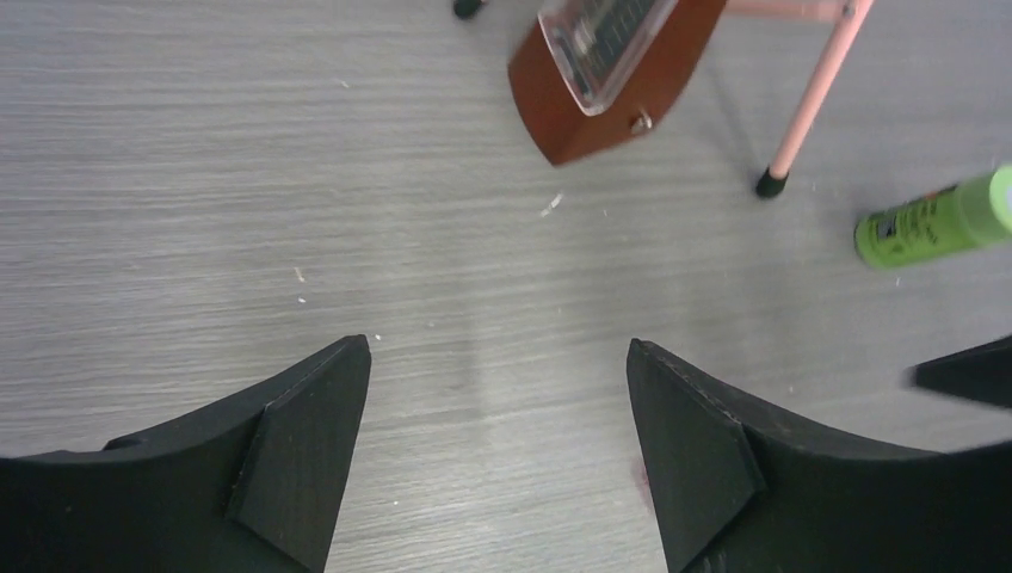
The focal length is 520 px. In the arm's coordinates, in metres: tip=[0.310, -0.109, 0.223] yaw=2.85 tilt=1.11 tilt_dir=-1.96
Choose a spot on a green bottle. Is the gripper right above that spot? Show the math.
Green bottle: pixel (957, 220)
Spot straight below the gripper: (441, 385)
Offset right in the image ≈ 0.348 m
Offset up in the image ≈ 0.110 m
Image right, in the arm's axes = (cos(yaw), sin(yaw)) = (cos(2.85), sin(2.85)) = (-0.958, 0.287)
Image up, in the arm's axes = (-sin(yaw), cos(yaw)) = (-0.287, -0.958)
Move = offset right × image right + offset up × image up = 0.348 × (-0.958, 0.287) + 0.110 × (-0.287, -0.958) = (-0.365, -0.006) m
Goal = tip + move = (0.310, -0.109) + (-0.365, -0.006) = (-0.055, -0.115) m
Distance to move = √((-0.365)² + (-0.006)²) = 0.365 m
Lined up (within 0.02 m)? 0.365 ≥ 0.02, so no
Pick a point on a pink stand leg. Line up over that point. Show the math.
Pink stand leg: pixel (849, 24)
Spot straight below the gripper: (441, 385)
Offset right in the image ≈ 0.227 m
Offset up in the image ≈ 0.207 m
Image right, in the arm's axes = (cos(yaw), sin(yaw)) = (cos(2.85), sin(2.85)) = (-0.958, 0.287)
Image up, in the arm's axes = (-sin(yaw), cos(yaw)) = (-0.287, -0.958)
Move = offset right × image right + offset up × image up = 0.227 × (-0.958, 0.287) + 0.207 × (-0.287, -0.958) = (-0.277, -0.133) m
Goal = tip + move = (0.310, -0.109) + (-0.277, -0.133) = (0.033, -0.242) m
Distance to move = √((-0.277)² + (-0.133)²) = 0.307 m
Lined up before moving (within 0.02 m)? 0.307 ≥ 0.02, so no
